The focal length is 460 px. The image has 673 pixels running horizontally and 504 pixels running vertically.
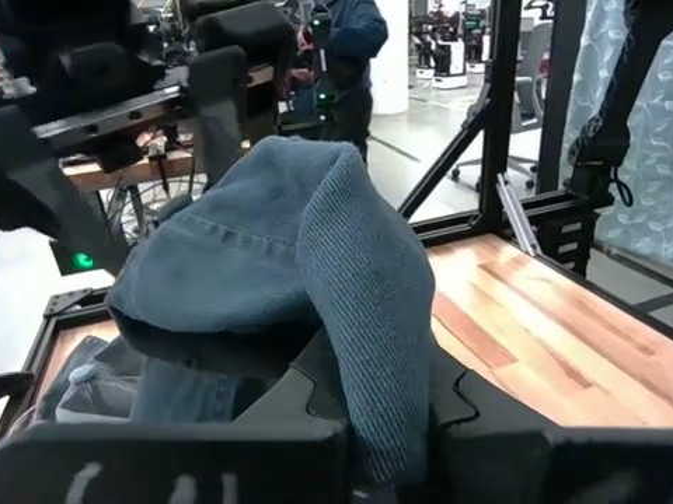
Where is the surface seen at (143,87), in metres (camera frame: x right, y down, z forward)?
(-0.091, -0.078, 0.213)

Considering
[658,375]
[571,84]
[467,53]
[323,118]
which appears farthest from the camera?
[467,53]

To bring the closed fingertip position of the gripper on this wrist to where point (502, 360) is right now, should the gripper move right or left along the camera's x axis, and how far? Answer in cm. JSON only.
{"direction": "right", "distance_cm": 18.8}

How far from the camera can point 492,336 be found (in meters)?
0.582

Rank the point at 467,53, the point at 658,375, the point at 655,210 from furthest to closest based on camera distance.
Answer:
the point at 467,53
the point at 655,210
the point at 658,375

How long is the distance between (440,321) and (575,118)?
9.062 ft

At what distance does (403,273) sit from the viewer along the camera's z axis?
8.2 centimetres

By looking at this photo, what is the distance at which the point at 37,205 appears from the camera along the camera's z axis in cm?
18.5

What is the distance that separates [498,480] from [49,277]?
3.382 metres

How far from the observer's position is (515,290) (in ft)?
2.217

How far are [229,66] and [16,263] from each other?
11.916ft

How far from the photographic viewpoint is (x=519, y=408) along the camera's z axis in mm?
63

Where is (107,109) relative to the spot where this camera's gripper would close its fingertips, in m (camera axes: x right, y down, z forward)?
(-0.114, -0.085, 0.097)

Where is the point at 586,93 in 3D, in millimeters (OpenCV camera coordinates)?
(1502, -955, 2725)

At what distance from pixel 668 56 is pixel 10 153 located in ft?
9.403

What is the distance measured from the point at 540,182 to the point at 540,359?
3.023m

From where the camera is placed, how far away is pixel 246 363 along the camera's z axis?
0.429 ft

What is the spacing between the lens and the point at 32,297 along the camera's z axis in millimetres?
2649

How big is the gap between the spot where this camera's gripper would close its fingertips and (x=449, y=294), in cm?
59.5

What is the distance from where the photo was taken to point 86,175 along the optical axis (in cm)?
164.9

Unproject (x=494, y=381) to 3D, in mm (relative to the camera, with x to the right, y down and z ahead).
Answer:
(177, 145, 507)

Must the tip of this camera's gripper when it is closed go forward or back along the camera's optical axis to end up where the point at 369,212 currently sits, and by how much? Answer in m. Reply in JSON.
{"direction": "back", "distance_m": 0.024}

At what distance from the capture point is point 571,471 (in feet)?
0.116

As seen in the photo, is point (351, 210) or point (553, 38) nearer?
point (351, 210)

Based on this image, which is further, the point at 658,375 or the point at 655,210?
the point at 655,210

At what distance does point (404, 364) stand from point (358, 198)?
0.104 feet

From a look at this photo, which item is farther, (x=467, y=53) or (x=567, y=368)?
(x=467, y=53)
